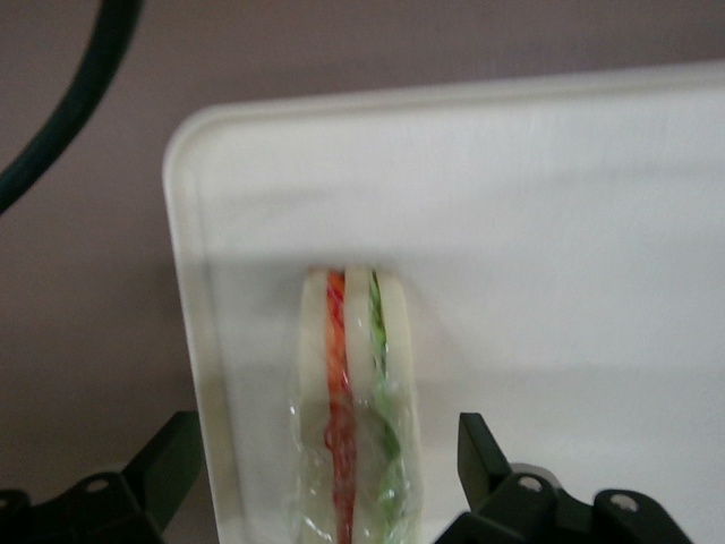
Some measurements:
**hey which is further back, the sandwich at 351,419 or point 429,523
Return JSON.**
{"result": "point 429,523"}

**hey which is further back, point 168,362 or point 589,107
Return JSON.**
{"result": "point 168,362"}

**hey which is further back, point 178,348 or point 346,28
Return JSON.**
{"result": "point 178,348"}

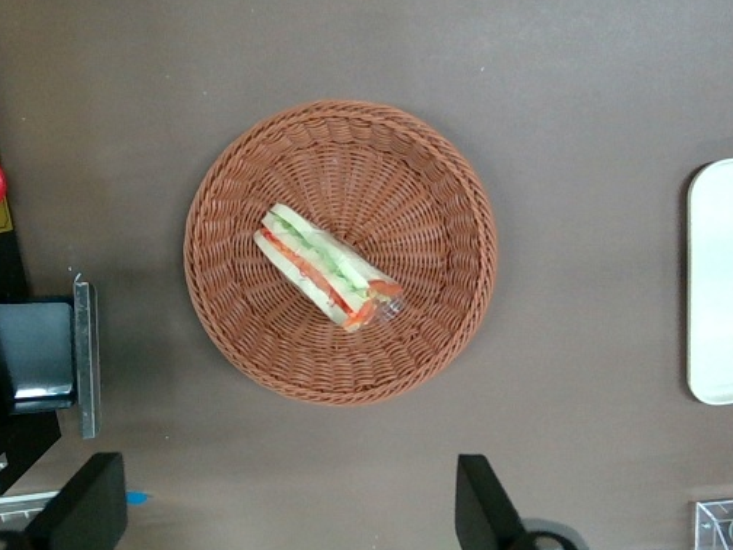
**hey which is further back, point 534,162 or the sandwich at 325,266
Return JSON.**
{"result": "point 534,162"}

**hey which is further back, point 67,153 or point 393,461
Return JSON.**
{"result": "point 393,461"}

